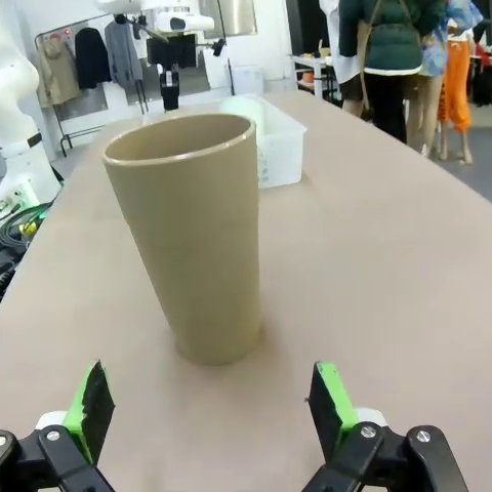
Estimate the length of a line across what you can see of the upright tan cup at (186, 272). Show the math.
True size: about 16.6 cm
Opposite edges: (178, 117), (191, 360)
Apparent size = sqrt((191 - 178)^2 + (360 - 117)^2) = 243 px
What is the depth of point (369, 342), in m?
0.249
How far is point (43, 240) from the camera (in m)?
0.467
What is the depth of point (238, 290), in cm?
22.1
